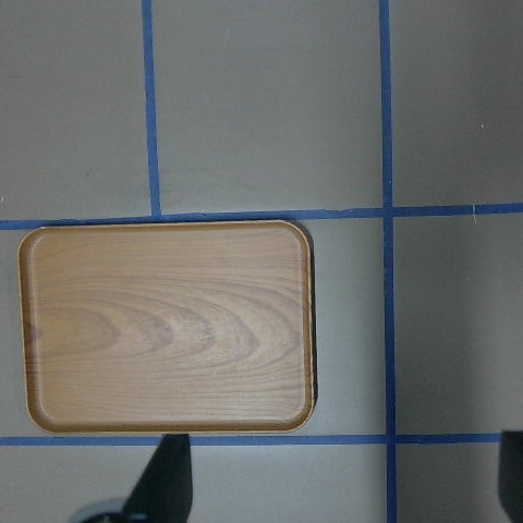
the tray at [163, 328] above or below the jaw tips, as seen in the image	above
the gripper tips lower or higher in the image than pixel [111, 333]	lower
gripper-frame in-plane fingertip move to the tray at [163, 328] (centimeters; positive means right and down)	(-16.1, 5.2)
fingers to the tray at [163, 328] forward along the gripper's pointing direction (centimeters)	37.4
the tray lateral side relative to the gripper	left
